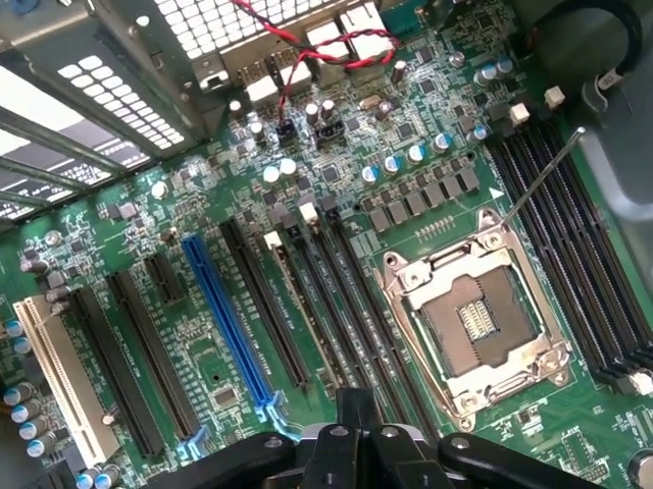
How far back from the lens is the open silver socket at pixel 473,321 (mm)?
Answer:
Around 211mm.
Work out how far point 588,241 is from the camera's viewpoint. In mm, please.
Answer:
Around 210mm.
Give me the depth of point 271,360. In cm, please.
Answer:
Around 20.7cm.
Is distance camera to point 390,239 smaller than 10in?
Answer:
Yes.
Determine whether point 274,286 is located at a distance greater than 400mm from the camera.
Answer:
No.
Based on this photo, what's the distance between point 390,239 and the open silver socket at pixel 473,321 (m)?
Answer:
Around 0.062m.
